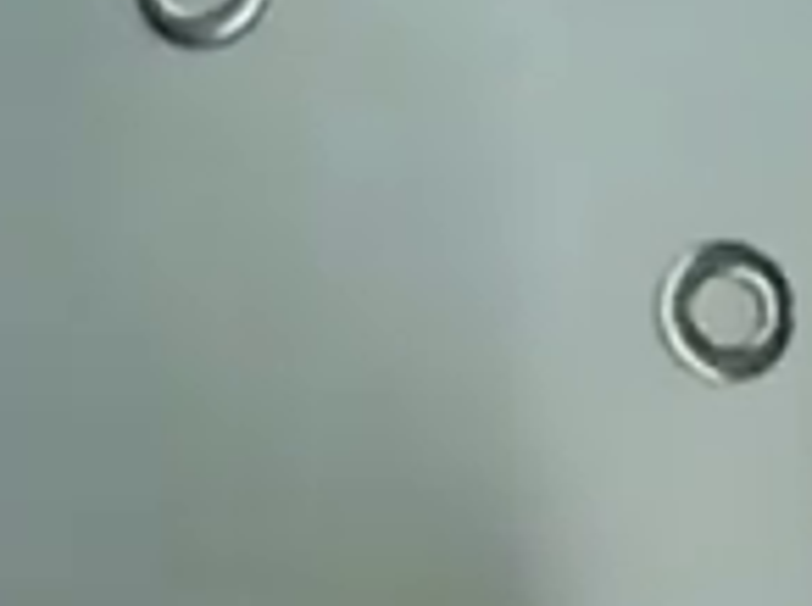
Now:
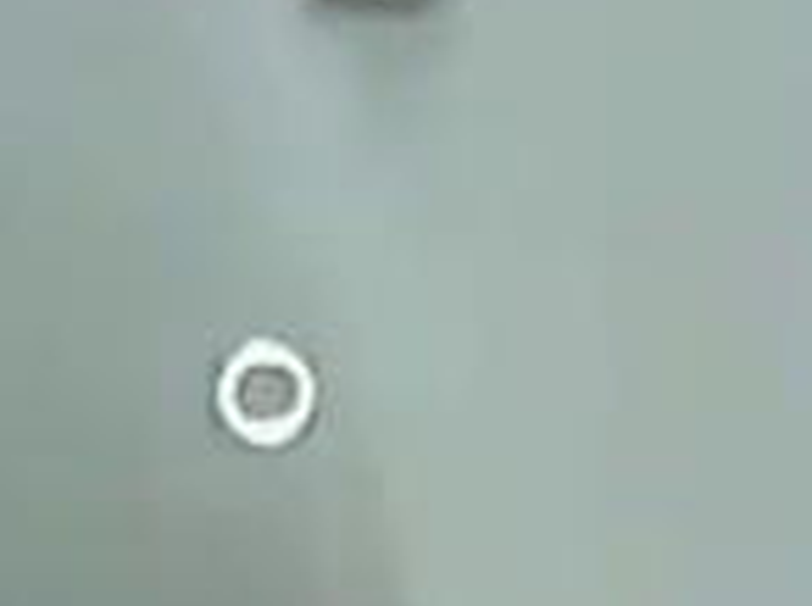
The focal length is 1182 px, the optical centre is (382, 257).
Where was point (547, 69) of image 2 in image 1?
out of view
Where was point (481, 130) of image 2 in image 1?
out of view
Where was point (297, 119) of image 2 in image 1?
out of view
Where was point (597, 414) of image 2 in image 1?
out of view
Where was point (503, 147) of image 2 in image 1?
out of view
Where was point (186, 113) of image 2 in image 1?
out of view
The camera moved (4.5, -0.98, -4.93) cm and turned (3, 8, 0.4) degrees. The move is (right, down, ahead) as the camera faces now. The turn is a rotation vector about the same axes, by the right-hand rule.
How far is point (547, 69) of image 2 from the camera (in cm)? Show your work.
In image 1: out of view, so can't triangulate
Estimated depth ≈ 24.2 cm
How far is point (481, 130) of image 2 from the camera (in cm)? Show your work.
In image 1: out of view, so can't triangulate
Estimated depth ≈ 23.5 cm
